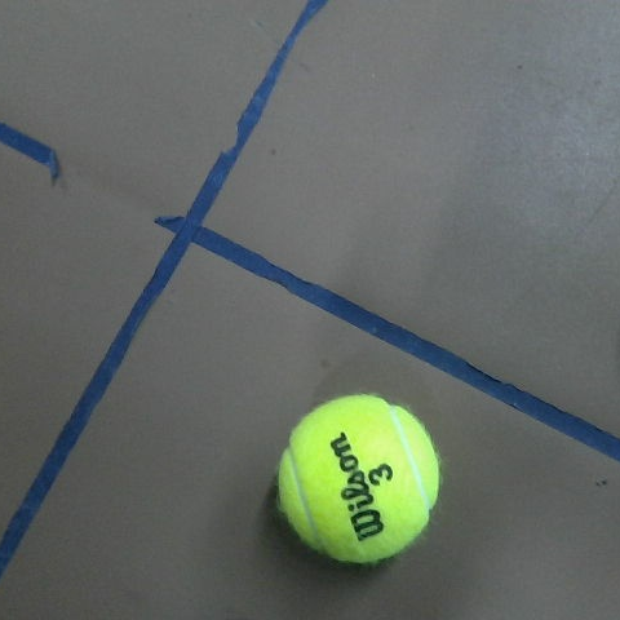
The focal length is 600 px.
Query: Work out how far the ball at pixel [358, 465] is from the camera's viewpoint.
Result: approximately 23.4cm
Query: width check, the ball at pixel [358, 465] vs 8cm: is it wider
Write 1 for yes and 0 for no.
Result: 0
